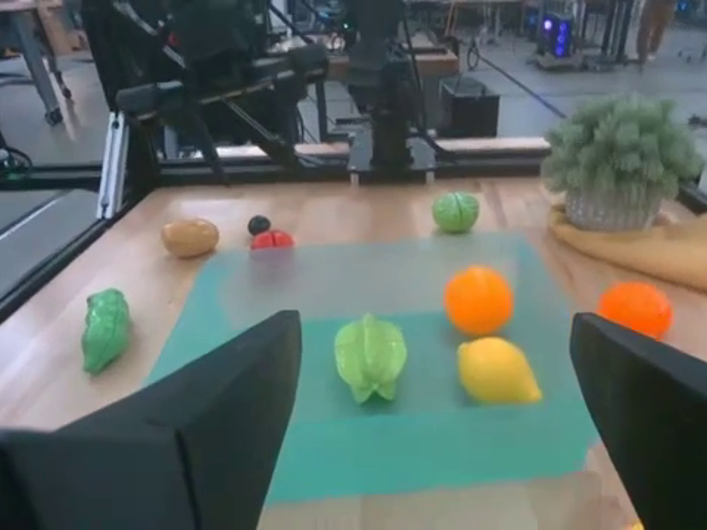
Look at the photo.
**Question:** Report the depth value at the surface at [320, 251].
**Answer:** approximately 38.5 centimeters

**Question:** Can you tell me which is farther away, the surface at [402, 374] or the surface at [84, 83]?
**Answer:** the surface at [84, 83]

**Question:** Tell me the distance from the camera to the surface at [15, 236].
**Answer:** approximately 264.1 centimeters

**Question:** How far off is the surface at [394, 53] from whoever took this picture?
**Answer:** approximately 61.2 centimeters

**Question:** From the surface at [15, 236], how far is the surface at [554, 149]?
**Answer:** approximately 292.6 centimeters

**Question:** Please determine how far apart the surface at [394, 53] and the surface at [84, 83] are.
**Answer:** approximately 494.2 centimeters

